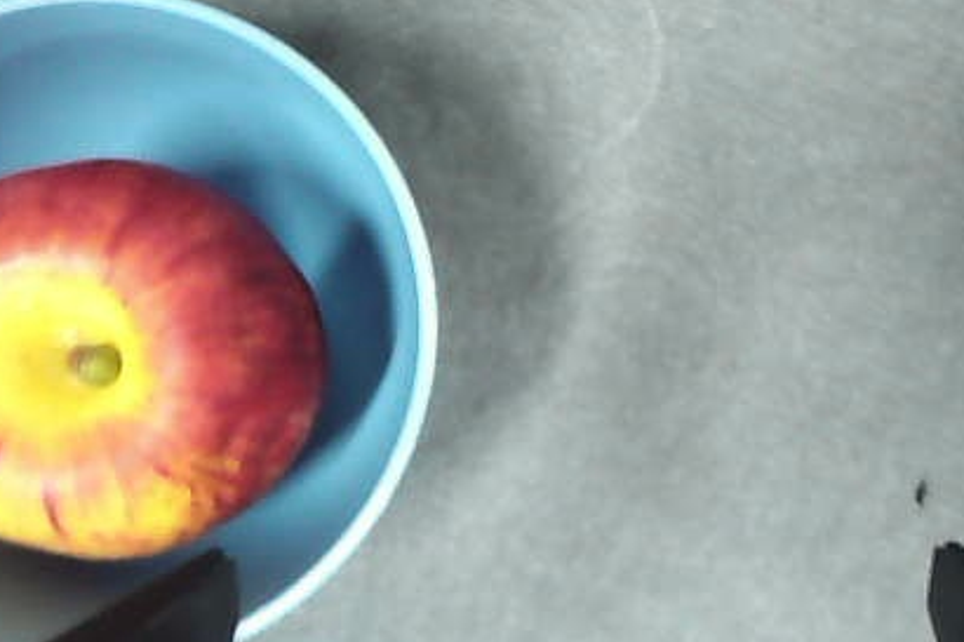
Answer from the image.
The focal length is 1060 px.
In the photo, the apple is found to the left of the gripper.
With respect to the fingers, the blue bowl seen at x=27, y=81 is located on the left.
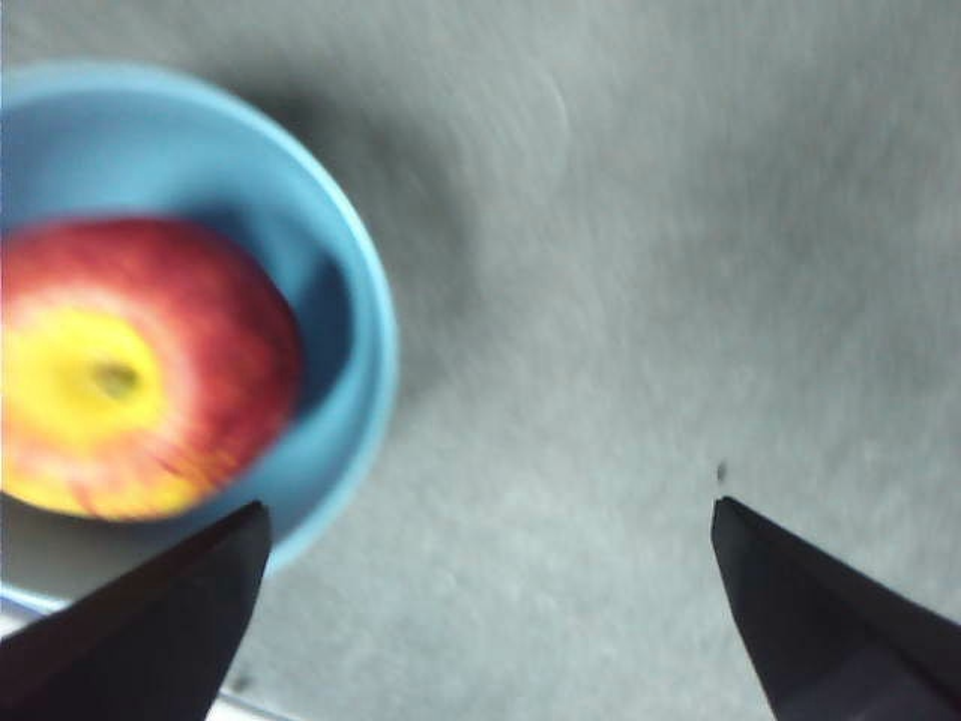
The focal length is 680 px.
In the photo, the blue bowl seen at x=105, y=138 is found to the left of the gripper.
With respect to the fingers, the apple is located on the left.
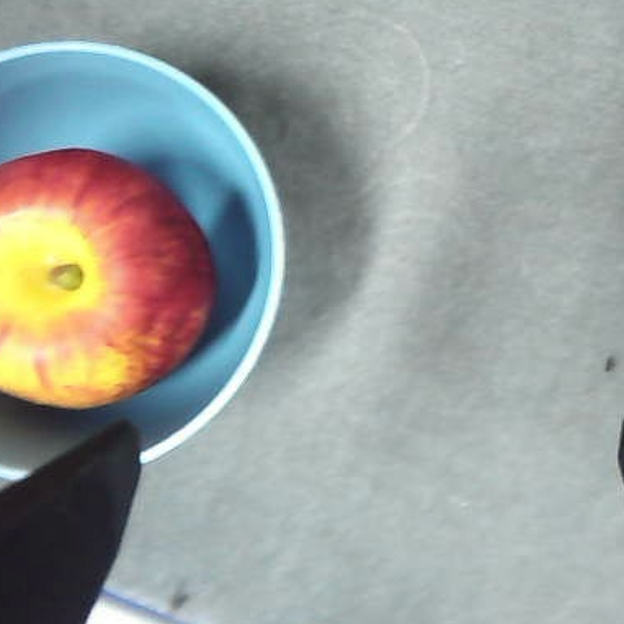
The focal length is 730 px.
In the photo, the apple is found to the left of the gripper.
With respect to the fingers, the blue bowl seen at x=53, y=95 is located on the left.
